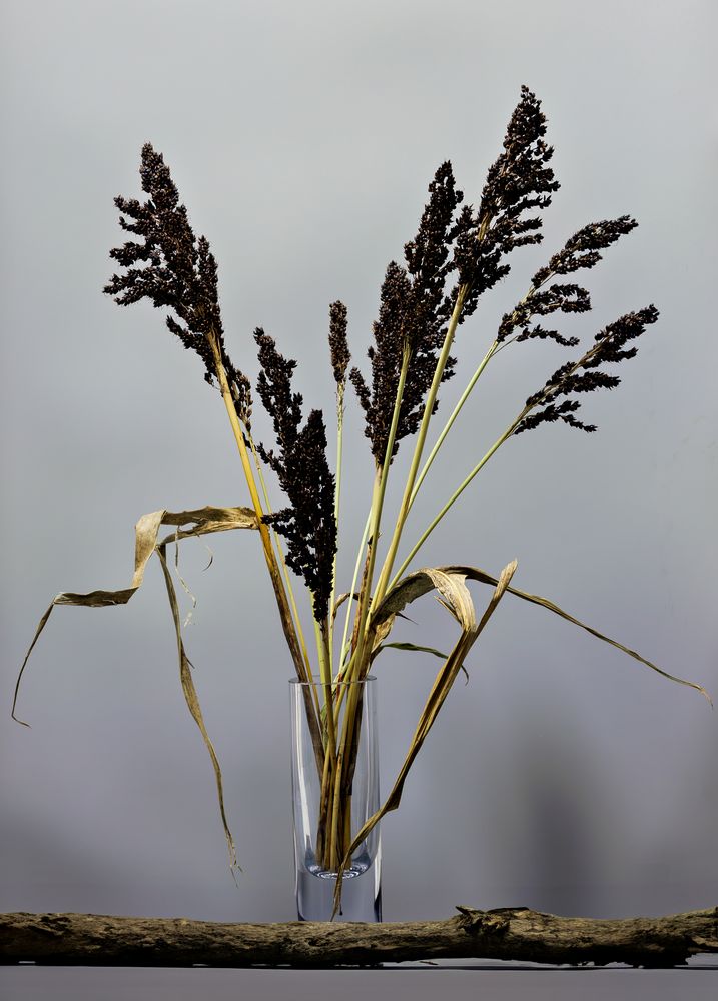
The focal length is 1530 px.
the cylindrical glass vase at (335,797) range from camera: 1.25 meters
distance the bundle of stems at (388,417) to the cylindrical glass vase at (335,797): 0.32 meters
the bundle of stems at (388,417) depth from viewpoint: 1.29 meters
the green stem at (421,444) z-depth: 1.26 meters
